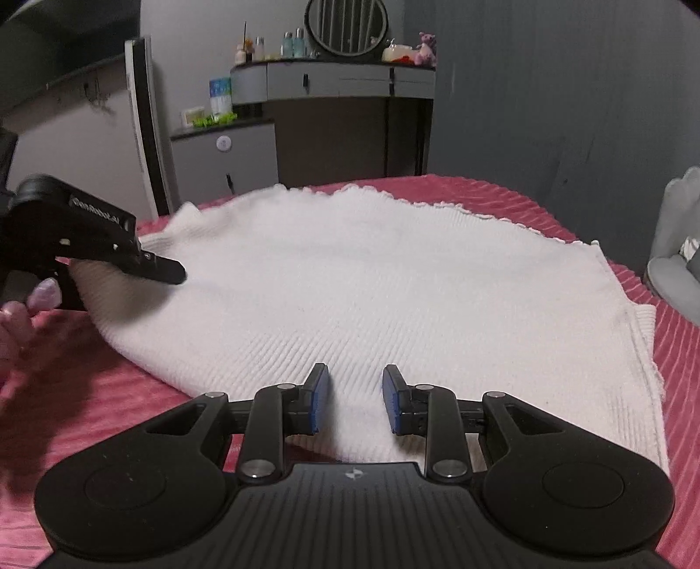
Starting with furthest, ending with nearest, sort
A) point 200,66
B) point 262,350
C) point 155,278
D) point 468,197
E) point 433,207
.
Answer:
1. point 200,66
2. point 468,197
3. point 433,207
4. point 155,278
5. point 262,350

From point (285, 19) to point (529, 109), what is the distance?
1157mm

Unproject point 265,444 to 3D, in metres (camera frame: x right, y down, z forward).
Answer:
(-0.020, 0.033, 0.066)

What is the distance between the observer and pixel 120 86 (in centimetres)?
101.7

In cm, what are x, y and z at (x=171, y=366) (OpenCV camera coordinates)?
(-10.5, 3.9, 16.3)

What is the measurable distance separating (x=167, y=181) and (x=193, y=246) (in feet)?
4.185

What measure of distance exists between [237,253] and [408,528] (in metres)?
0.258

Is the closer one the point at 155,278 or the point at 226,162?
the point at 155,278

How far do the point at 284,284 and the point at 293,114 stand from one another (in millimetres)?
1533

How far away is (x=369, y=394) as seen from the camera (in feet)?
0.450

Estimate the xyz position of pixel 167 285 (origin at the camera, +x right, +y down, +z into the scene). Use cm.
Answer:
(-14.2, -0.9, 21.8)

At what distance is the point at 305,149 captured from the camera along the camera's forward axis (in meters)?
1.594

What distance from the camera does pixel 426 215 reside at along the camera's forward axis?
317 mm

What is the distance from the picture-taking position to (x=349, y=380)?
142 mm

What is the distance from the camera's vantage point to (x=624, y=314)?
0.182 m

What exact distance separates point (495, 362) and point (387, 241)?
0.499 ft

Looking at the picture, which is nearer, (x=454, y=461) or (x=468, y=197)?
(x=454, y=461)

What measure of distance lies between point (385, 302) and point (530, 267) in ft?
0.434

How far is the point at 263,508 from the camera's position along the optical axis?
0.046m

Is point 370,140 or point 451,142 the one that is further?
point 370,140

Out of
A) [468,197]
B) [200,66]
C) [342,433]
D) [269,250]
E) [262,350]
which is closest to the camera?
[342,433]

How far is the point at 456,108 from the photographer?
122.6cm

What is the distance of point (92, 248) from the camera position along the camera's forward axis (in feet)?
0.507
